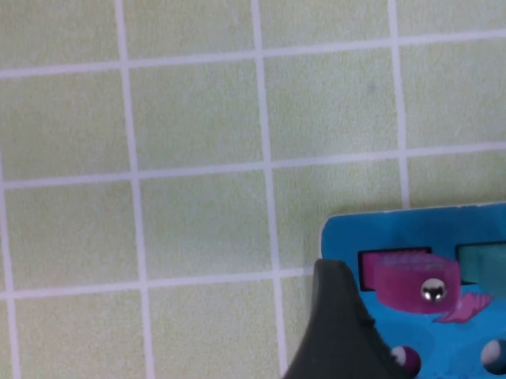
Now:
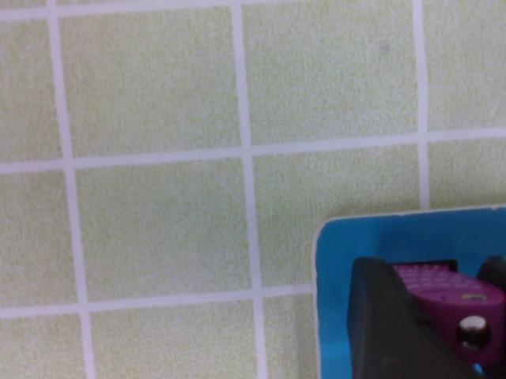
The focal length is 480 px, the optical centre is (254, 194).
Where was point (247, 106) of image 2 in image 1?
[267, 131]
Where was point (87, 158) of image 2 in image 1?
[148, 171]
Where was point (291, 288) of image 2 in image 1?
[302, 270]
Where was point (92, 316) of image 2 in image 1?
[150, 291]
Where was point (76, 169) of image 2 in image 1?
[140, 179]
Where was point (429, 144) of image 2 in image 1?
[408, 158]
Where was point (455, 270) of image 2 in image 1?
[430, 253]
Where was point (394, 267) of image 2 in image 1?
[381, 253]
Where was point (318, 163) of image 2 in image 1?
[322, 174]
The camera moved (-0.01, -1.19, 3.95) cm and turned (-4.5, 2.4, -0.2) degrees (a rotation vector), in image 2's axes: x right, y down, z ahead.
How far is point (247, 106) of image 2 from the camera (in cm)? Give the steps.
In image 1: (267, 131)
Lens distortion: small
With the camera's turn undone = (267, 131) rotated by (4.5, -2.4, 0.2) degrees = (247, 92)
Shift in y = 92 − 106 = -14 px
Pixels from centre = 92 − 194 = -102 px
Depth = (focal length × move down − pixels from centre × move ahead) ÷ shift = (480 × (-1.19) − (-102) × 3.95) ÷ (-14) = (-571.2 − (-402.9)) ÷ (-14) = -168.3 ÷ (-14) = 12.0 cm
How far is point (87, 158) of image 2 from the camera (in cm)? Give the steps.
In image 1: (148, 171)
Lens distortion: small
With the camera's turn undone = (148, 171) rotated by (4.5, -2.4, 0.2) degrees = (126, 132)
Shift in x = 126 − 87 = 39 px
Pixels from centre = 126 − 254 = -128 px
Depth = (focal length × move right − pixels from centre × move ahead) ÷ shift = (480 × (-0.01) − (-128) × 3.95) ÷ 39 = (-4.8 − (-505.6)) ÷ 39 = 500.8 ÷ 39 = 12.8 cm
